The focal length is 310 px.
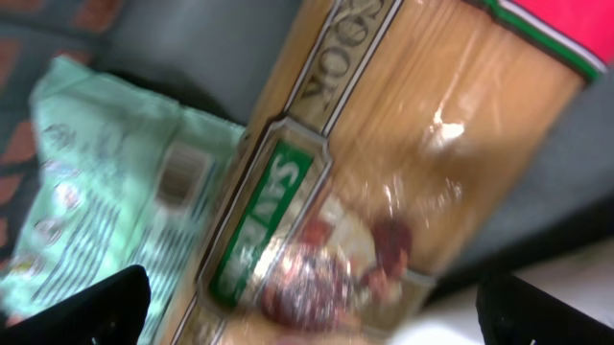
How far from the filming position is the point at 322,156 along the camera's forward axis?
0.096m

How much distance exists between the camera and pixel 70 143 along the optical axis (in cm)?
12.3

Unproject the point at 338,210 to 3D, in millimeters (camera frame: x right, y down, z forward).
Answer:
(9, 12, 99)

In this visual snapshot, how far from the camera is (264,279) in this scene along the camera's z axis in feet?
0.362

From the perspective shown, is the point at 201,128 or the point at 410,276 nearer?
the point at 410,276

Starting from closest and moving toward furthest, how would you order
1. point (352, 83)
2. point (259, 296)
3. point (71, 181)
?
1. point (352, 83)
2. point (259, 296)
3. point (71, 181)

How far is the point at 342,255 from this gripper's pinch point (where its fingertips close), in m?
0.016

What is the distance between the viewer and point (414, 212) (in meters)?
0.096

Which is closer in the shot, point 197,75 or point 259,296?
point 259,296

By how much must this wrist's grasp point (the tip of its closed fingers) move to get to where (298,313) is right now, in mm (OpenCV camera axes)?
(-2, 16, 16)

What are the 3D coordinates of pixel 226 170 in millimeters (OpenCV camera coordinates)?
(-33, -1, 128)

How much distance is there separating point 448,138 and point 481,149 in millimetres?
11

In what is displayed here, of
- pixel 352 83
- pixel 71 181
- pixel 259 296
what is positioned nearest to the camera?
pixel 352 83

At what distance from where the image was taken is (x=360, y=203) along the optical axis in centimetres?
9.7

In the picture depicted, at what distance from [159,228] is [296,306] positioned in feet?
0.221

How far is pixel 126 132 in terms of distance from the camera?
12.3 cm

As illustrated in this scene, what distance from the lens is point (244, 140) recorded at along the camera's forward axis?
0.377 ft

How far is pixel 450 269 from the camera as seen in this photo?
0.129 metres

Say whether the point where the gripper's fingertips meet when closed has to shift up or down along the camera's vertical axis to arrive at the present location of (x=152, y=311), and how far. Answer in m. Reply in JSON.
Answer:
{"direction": "down", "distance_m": 0.031}

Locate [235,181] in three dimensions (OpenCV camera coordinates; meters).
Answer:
(-0.026, 0.003, 0.112)

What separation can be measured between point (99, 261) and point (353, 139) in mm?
131

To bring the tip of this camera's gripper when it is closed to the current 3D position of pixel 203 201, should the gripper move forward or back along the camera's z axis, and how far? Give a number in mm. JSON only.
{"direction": "forward", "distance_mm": 34}

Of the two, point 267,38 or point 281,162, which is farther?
point 267,38

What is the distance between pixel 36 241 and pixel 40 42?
0.292 ft

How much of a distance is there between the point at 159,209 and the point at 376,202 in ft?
0.295

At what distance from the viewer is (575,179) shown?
4.38 inches
